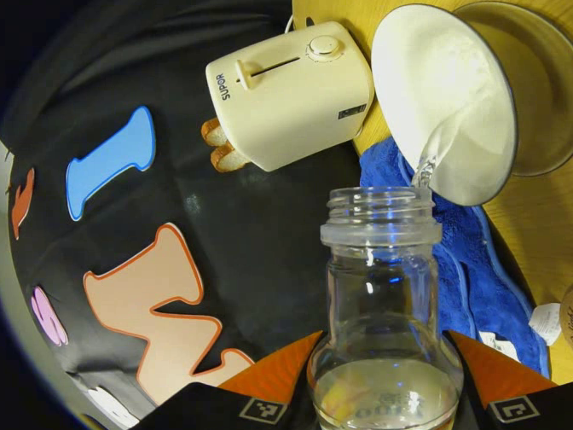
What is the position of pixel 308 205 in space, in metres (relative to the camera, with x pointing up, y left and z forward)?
(0.018, -0.035, 0.444)

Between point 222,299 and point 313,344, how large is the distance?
1.118 ft

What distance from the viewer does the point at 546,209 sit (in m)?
0.112

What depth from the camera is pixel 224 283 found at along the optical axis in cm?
43.4

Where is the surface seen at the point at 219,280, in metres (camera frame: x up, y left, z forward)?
(-0.117, 0.117, 0.435)

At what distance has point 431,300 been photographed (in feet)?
0.276

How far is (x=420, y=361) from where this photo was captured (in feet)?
0.255

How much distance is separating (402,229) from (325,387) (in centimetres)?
7.6

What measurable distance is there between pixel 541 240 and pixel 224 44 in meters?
0.684

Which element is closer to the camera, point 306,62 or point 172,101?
point 306,62

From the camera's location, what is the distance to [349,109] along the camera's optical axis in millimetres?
249

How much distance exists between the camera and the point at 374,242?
0.084 metres

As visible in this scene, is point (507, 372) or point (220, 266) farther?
point (220, 266)

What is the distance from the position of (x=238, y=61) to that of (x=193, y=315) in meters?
0.419

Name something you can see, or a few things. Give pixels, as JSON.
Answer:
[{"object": "teacup", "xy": [451, 101]}, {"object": "water bottle", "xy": [384, 319]}]

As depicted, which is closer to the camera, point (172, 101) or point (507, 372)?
point (507, 372)

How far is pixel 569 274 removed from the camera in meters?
0.103

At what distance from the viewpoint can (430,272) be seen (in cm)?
8.3
